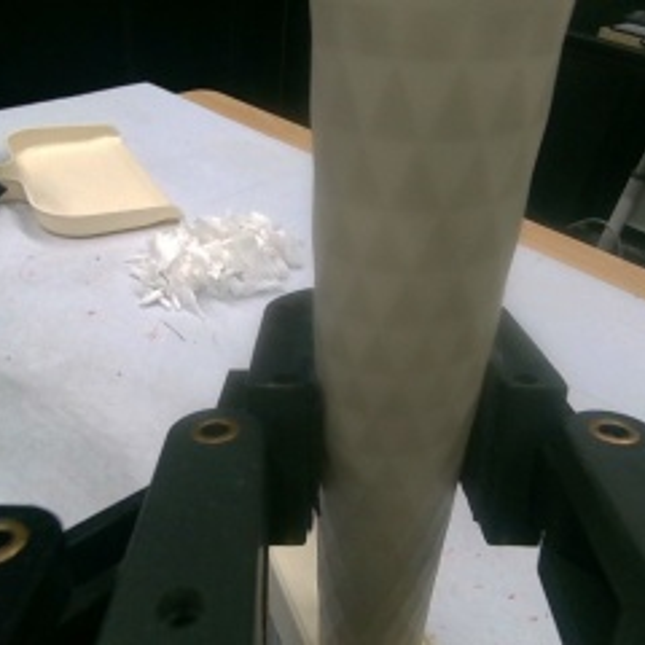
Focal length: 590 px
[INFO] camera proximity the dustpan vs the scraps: the scraps
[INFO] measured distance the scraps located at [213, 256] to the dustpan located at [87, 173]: 16.9 cm
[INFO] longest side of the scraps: 12.4 cm
